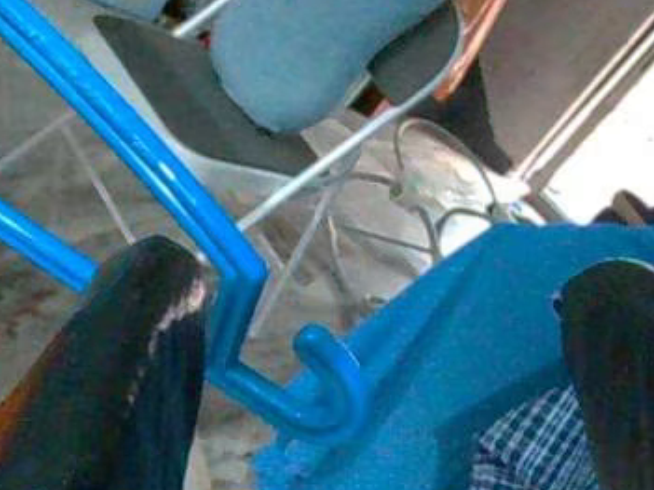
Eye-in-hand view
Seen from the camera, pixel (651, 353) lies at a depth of 78 mm.
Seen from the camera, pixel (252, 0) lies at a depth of 1228 mm.
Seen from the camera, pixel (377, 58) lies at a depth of 1190 mm.
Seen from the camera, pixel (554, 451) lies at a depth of 671 mm.
